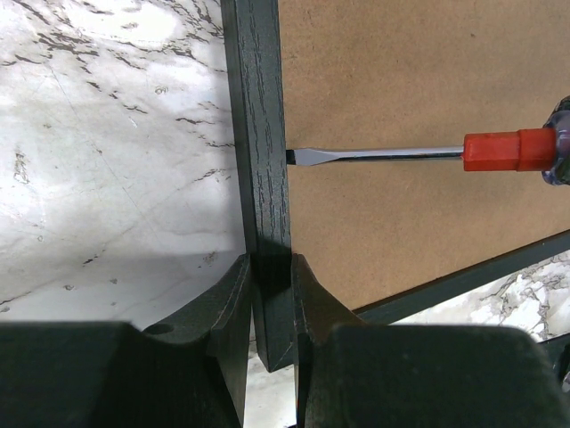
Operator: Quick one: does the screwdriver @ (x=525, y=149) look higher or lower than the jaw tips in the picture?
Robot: In the picture, the screwdriver @ (x=525, y=149) appears higher than the jaw tips.
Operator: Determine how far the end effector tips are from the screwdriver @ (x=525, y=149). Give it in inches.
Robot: Close to 3.9 in.
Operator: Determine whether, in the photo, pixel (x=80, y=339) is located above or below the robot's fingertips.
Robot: Pixel (x=80, y=339) appears below the robot's fingertips in the photo.
